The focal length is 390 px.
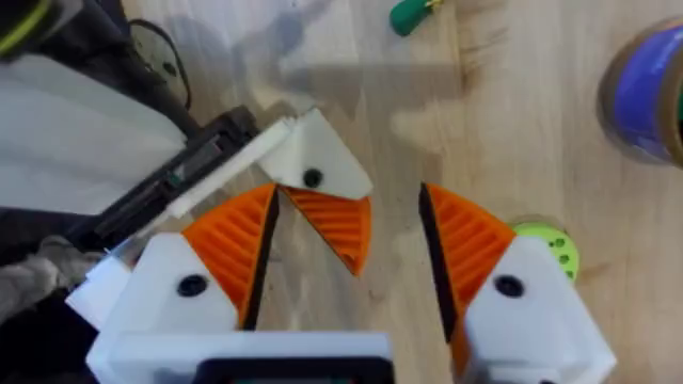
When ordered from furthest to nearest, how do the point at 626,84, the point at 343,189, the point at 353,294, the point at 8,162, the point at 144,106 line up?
the point at 353,294, the point at 626,84, the point at 343,189, the point at 144,106, the point at 8,162

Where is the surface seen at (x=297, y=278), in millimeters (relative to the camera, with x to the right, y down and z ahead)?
(-52, 100, 417)

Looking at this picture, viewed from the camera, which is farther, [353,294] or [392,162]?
[353,294]

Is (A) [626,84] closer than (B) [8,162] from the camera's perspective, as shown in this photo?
No

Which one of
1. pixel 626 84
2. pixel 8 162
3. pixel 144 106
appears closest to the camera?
pixel 8 162

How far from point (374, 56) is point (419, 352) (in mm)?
324

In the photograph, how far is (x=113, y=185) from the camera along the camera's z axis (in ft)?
0.57

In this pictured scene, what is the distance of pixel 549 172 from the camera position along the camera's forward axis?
0.39 meters

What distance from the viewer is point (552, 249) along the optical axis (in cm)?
38.8

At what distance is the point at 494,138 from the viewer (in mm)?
377

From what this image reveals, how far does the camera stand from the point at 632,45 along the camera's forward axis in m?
0.35

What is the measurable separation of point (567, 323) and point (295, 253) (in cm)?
32.0

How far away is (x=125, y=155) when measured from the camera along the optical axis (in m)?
0.17

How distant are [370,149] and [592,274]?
27.5 cm

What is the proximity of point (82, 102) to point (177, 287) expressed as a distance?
0.07m

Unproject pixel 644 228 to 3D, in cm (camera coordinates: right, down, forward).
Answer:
(30.7, 4.4, 40.3)

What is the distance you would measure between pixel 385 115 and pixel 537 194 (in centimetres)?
17.3

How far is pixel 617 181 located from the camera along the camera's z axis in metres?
0.39

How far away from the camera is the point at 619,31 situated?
35.0 centimetres

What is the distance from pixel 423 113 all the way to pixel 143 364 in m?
0.32

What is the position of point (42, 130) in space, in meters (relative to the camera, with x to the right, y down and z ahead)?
(-0.101, -0.018, 0.130)

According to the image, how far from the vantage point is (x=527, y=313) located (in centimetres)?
11.6

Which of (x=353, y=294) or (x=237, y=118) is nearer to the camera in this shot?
(x=237, y=118)
